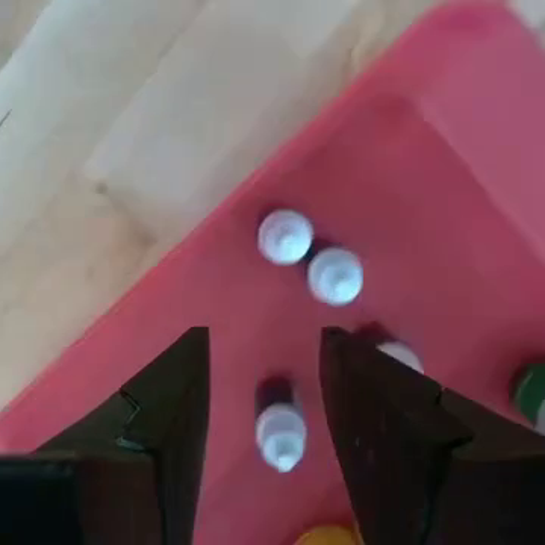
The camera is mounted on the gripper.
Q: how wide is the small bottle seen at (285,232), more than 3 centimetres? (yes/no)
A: no
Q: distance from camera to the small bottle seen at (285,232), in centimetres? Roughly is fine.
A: Close to 16 centimetres.
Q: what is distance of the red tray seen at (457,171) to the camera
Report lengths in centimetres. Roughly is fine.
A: Looks like 19 centimetres.
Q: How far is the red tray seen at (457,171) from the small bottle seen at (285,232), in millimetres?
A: Estimated: 84 millimetres.
